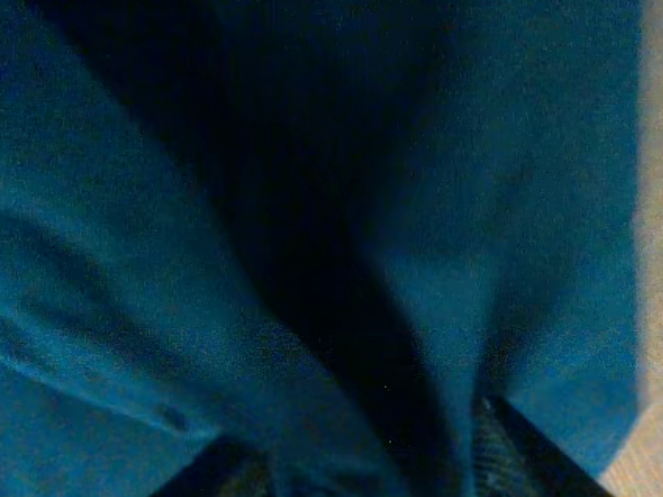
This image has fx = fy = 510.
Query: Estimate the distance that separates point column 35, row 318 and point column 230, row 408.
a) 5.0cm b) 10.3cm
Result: a)
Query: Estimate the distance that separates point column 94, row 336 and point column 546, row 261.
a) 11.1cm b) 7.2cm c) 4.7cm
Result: a)
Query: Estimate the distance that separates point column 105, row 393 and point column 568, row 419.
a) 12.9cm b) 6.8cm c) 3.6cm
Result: a)
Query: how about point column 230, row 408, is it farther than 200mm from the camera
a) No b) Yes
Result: a)
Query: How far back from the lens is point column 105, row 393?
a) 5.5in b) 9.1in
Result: a)
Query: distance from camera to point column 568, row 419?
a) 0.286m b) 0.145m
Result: b)
